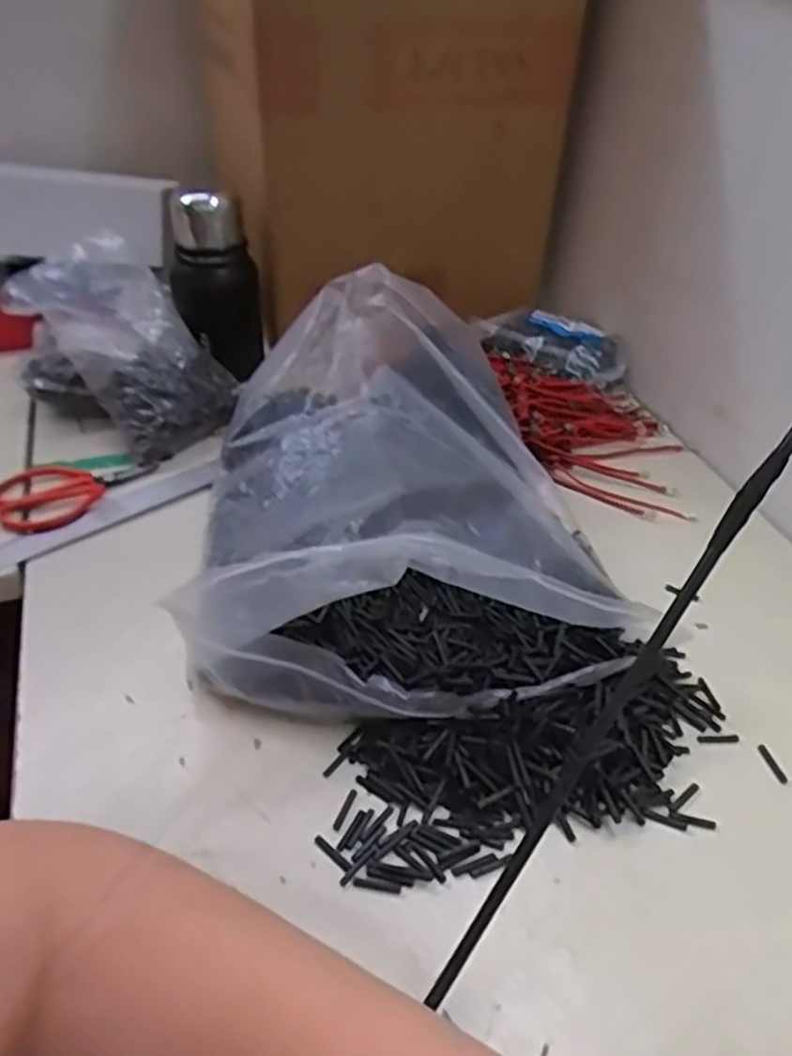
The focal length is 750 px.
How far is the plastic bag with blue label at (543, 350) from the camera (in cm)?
80.4
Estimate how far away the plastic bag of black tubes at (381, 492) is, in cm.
56.2
